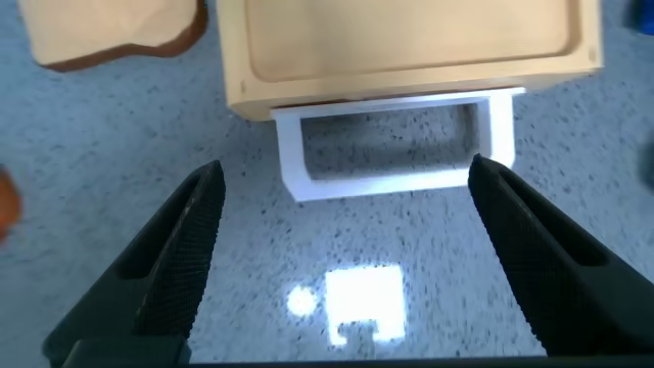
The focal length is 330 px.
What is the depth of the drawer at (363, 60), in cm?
16.8
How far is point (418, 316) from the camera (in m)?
0.252
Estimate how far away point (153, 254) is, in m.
0.080
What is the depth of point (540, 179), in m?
0.250
